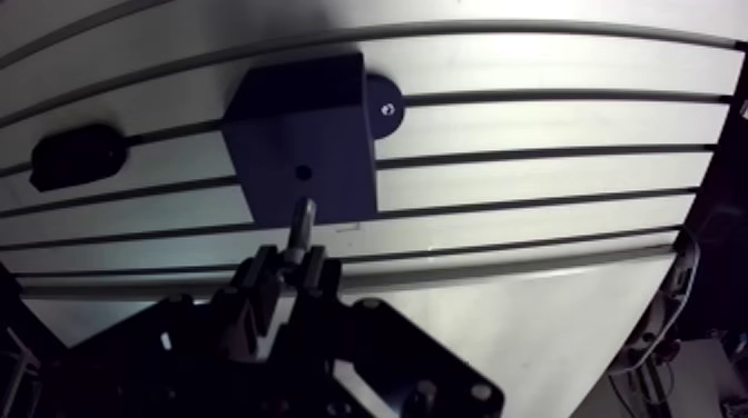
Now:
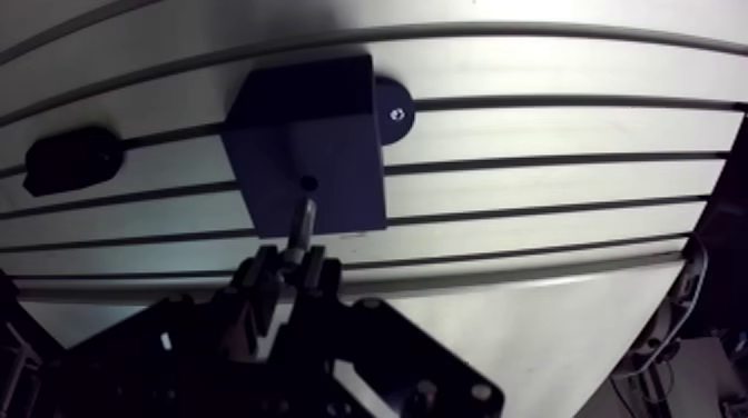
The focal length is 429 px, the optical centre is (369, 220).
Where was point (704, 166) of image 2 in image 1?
[691, 158]
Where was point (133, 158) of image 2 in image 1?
[136, 154]
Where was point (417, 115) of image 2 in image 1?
[407, 110]
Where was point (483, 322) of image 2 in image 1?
[477, 316]
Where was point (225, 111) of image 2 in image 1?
[224, 107]
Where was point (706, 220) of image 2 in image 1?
[703, 219]
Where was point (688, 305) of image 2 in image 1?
[681, 298]
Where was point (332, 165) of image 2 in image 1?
[325, 154]
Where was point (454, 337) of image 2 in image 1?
[449, 331]
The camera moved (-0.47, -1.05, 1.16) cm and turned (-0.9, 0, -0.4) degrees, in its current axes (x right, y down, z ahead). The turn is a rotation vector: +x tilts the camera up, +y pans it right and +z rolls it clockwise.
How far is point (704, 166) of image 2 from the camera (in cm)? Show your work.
Same point in image 1: (691, 158)
Lens distortion: too large to triangulate
Depth ≈ 28.4 cm
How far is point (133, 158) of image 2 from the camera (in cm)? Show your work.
Same point in image 1: (136, 154)
Lens distortion: too large to triangulate
Depth ≈ 28.6 cm
